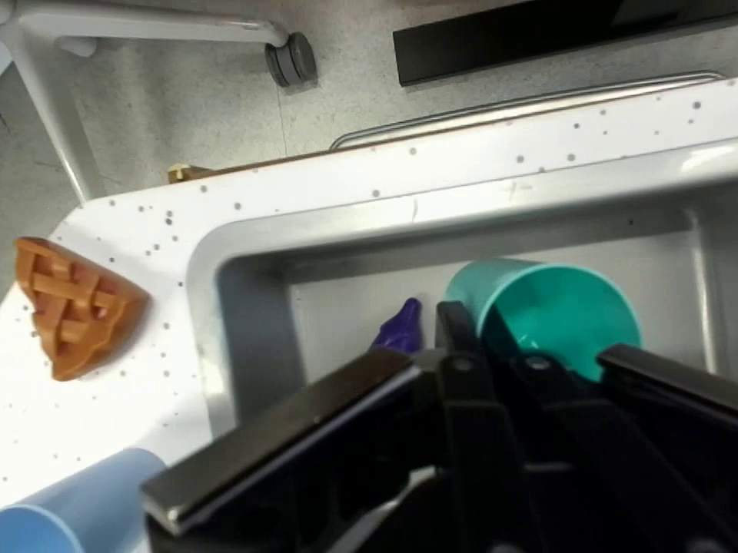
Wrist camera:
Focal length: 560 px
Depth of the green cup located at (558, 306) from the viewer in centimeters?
about 18.5 cm
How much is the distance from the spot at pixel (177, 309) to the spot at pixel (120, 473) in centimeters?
about 7.3 cm
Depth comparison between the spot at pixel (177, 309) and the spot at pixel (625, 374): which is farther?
the spot at pixel (177, 309)
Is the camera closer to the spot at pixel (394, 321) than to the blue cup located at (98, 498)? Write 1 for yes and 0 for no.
0
